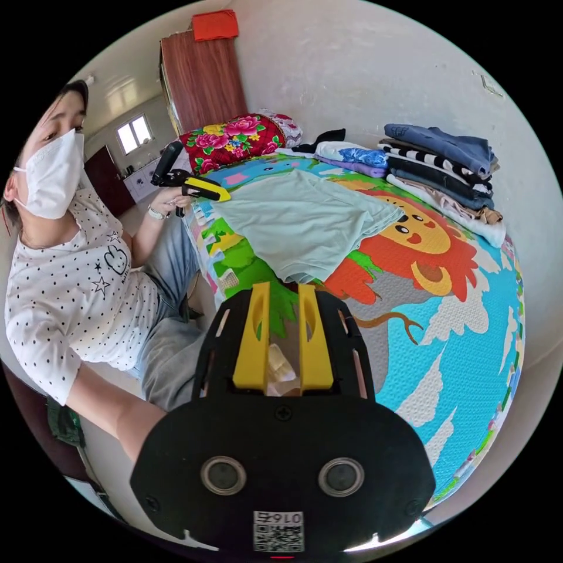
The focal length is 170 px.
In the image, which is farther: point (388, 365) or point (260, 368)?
point (388, 365)

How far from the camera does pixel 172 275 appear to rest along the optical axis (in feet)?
2.057

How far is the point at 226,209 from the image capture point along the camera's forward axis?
0.446 m

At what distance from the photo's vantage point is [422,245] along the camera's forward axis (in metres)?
0.268

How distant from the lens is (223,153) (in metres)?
0.843

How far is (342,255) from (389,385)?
0.203m

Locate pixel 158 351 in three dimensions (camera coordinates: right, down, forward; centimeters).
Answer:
(-35.5, 18.3, 36.7)

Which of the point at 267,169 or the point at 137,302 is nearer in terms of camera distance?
the point at 137,302

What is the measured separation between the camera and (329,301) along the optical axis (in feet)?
0.320

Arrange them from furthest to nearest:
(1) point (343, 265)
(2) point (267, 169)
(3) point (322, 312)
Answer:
1. (2) point (267, 169)
2. (1) point (343, 265)
3. (3) point (322, 312)

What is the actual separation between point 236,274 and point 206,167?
1022mm

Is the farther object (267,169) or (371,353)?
(267,169)

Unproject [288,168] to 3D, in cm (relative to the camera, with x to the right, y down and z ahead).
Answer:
(2.4, -58.3, 68.9)

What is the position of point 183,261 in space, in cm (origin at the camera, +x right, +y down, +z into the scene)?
(-47.5, -11.9, 69.6)

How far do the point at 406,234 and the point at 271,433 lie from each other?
1.326ft

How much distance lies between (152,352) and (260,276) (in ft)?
1.362

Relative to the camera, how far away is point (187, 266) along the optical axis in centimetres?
73.0

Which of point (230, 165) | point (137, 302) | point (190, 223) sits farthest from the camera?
point (230, 165)

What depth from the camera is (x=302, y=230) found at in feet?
1.016

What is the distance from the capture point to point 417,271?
232mm

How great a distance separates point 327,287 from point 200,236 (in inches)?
14.50

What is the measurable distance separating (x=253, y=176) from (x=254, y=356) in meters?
0.809

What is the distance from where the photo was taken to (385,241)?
11.26 inches
